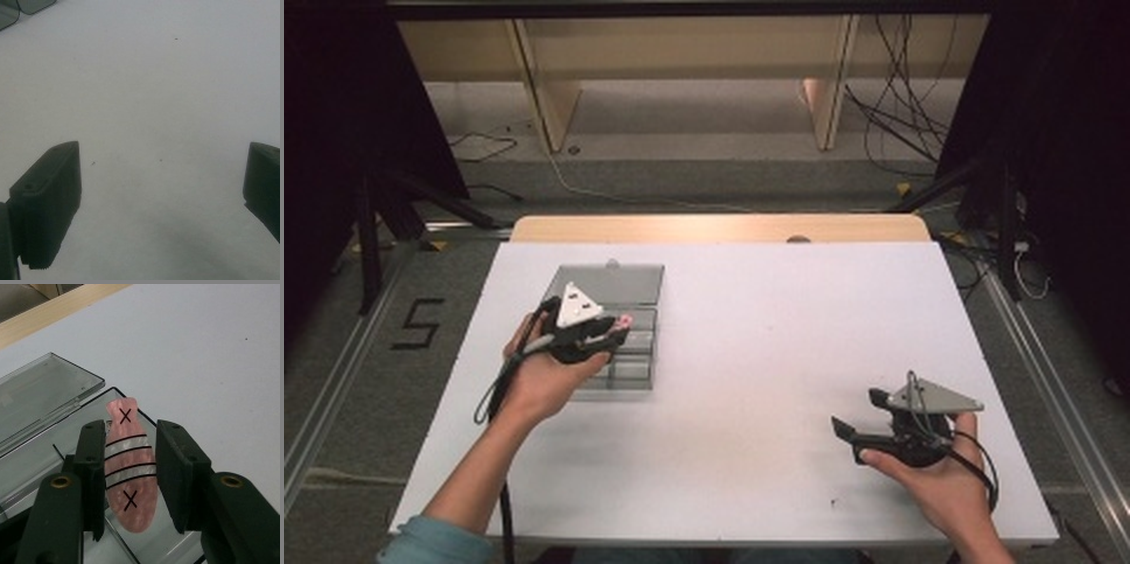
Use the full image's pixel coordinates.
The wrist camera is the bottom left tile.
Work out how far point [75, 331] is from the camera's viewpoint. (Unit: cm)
31.3 cm
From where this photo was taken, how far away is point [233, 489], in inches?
2.8 in
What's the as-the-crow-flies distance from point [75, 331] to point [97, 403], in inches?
6.5 in
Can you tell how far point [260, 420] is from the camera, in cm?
23.1 cm
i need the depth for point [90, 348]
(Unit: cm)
29.3 cm
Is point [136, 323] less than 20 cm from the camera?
No
